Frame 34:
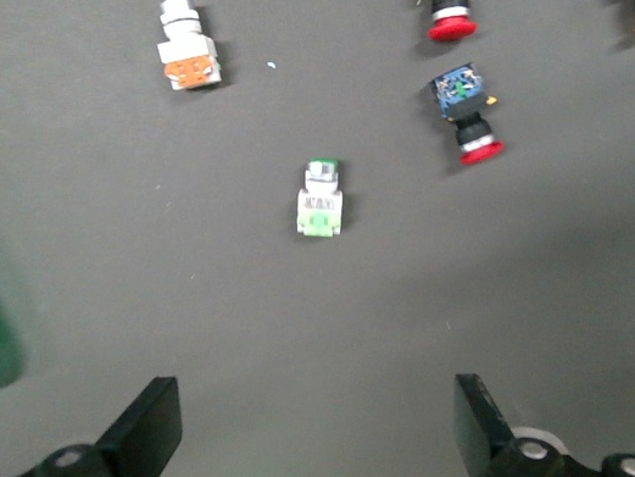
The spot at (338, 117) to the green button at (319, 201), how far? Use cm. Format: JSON {"estimate_cm": 7.4}
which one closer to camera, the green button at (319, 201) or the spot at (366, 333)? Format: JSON {"estimate": "green button at (319, 201)"}
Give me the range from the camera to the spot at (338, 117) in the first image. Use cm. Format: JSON {"estimate_cm": 40.1}
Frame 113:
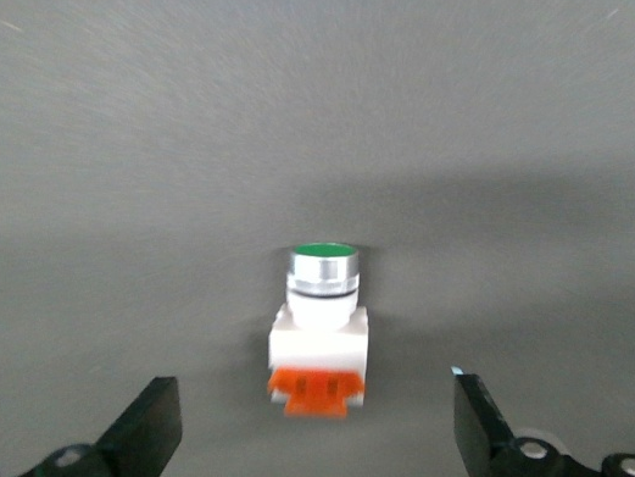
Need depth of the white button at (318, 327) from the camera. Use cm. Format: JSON {"estimate_cm": 18.5}
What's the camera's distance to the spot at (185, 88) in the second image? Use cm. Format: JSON {"estimate_cm": 19.0}
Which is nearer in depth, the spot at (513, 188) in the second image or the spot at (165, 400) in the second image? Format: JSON {"estimate": "spot at (165, 400) in the second image"}
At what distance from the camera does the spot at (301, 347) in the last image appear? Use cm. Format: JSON {"estimate_cm": 18.5}
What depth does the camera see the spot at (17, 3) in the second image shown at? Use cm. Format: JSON {"estimate_cm": 18.7}
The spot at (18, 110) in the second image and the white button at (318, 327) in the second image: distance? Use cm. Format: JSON {"estimate_cm": 14.9}
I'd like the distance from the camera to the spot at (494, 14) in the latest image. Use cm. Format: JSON {"estimate_cm": 17.5}
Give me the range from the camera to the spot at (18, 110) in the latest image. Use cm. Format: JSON {"estimate_cm": 19.7}
